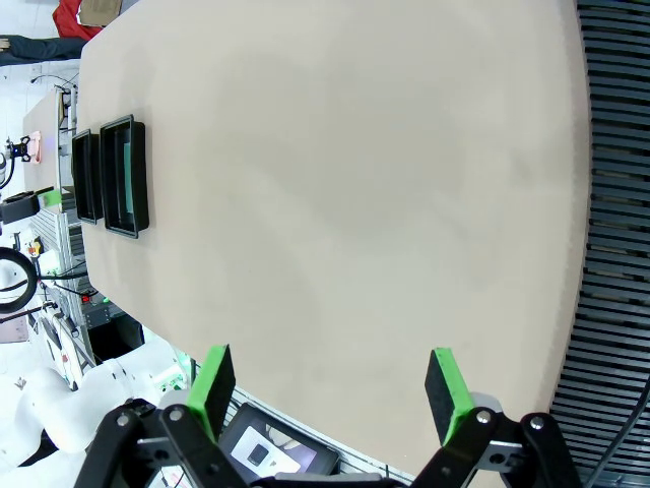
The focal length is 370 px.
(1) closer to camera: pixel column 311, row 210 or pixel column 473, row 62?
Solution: pixel column 473, row 62
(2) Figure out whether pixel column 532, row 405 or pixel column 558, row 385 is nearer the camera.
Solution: pixel column 558, row 385
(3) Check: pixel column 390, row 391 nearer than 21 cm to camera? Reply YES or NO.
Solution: NO
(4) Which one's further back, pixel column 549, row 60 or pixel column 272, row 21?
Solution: pixel column 272, row 21
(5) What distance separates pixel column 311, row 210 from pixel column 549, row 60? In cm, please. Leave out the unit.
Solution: 24.5
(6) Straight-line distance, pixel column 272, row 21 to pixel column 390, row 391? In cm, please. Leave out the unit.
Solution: 39.1
